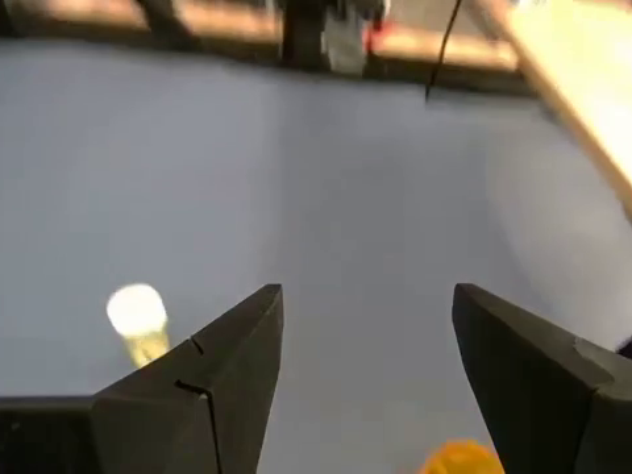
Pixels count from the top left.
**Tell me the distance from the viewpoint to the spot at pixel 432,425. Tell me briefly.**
Approximately 26.8 cm.

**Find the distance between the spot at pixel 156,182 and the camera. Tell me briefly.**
Somewhere near 38.8 cm.

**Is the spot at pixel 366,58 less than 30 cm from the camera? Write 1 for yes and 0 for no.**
0

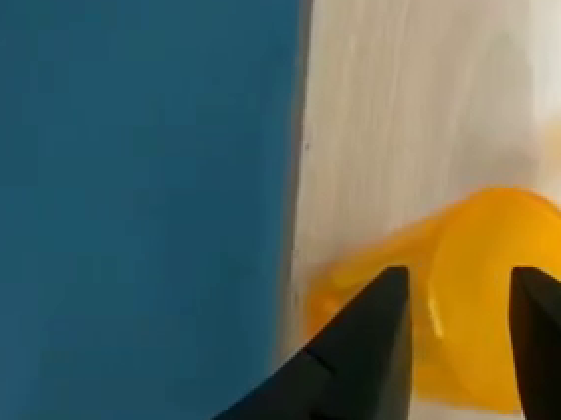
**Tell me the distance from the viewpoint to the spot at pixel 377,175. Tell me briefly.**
Approximately 17.9 cm.

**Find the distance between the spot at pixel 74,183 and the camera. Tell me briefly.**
Somewhere near 30.0 cm.

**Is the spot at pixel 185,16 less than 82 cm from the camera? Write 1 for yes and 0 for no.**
1

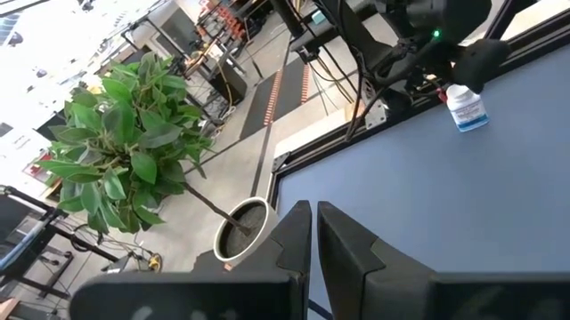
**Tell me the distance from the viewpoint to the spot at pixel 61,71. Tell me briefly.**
Approximately 376.5 cm.

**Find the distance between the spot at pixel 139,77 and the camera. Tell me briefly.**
Somewhere near 34.0 cm.

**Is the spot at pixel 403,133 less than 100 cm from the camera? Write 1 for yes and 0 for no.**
1

